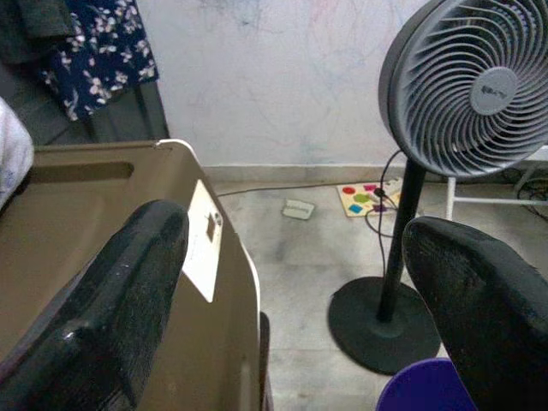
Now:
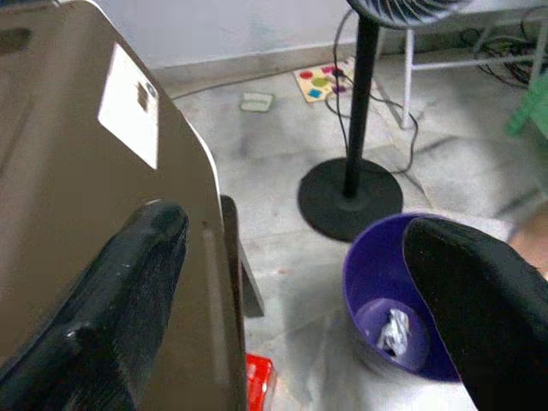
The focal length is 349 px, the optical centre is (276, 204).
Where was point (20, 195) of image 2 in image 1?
hidden
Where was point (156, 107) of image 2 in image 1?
[219, 235]
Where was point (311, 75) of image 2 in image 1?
[353, 191]
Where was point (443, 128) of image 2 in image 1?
hidden
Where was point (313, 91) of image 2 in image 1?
[354, 206]
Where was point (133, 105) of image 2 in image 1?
[202, 238]
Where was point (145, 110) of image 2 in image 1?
[211, 239]
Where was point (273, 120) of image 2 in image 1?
[312, 229]
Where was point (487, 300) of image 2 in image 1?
on the gripper
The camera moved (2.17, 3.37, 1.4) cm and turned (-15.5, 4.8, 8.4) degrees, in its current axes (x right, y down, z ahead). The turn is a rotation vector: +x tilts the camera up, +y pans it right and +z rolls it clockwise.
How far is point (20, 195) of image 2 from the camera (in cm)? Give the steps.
Match in image 1: hidden, so can't triangulate
Depth by eye ≈ 14.6 cm
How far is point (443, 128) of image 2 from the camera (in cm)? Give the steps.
Match in image 1: hidden, so can't triangulate
Depth by eye ≈ 111.3 cm
